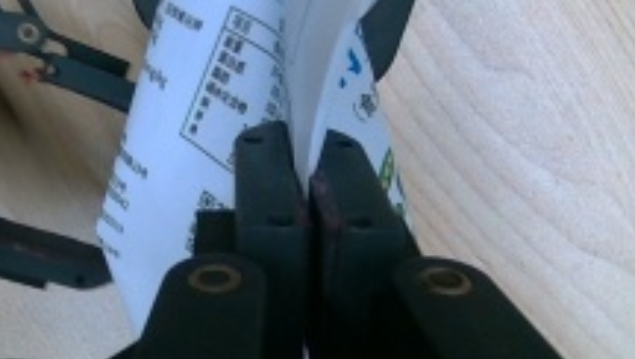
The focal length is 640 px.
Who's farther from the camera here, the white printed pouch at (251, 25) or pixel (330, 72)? The white printed pouch at (251, 25)
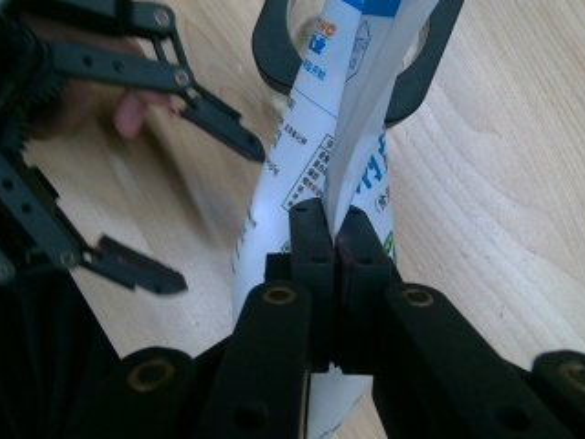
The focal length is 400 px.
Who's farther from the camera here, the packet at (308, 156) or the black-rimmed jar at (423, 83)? The black-rimmed jar
